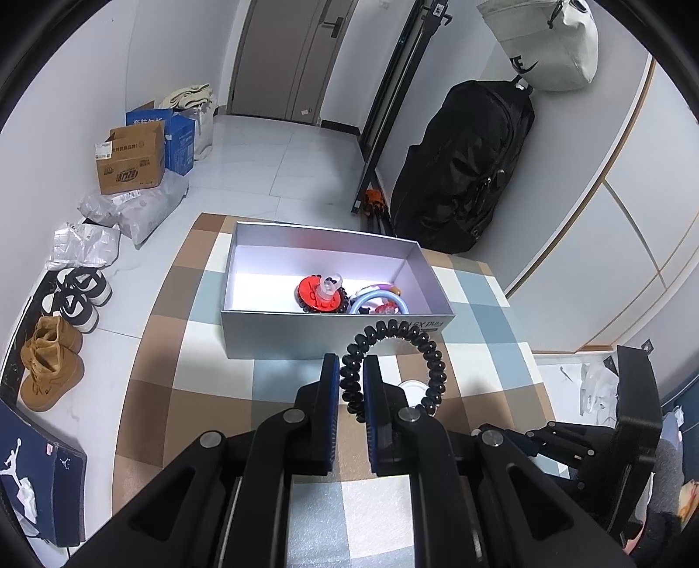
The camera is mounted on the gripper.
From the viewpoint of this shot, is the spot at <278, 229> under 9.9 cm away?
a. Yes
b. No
b
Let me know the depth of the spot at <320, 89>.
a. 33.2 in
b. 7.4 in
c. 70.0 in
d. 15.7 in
c
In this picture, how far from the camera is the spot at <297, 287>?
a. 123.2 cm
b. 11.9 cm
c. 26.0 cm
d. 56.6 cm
c
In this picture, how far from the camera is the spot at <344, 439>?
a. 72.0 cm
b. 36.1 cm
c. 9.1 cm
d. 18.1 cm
d
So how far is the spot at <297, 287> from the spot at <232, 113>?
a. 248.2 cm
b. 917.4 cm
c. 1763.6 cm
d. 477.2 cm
a
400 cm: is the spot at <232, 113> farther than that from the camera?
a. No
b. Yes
a
